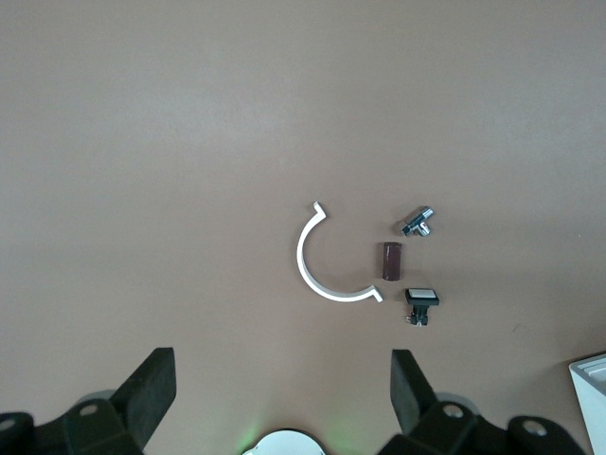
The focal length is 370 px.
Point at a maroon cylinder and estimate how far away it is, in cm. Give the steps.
Location: (392, 248)
Edge pixels: (391, 280), (393, 242)
Apparent span = √((393 - 391)² + (280 - 242)²) = 38 px
Physical span ≈ 6.3 cm
Depth = focal length · physical span / apparent span = 370 · 6.3 / 38 = 61.3 cm
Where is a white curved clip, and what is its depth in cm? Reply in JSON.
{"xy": [371, 291], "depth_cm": 61.9}
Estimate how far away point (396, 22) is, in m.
0.558
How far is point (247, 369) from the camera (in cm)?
68.8
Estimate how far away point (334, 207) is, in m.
0.618
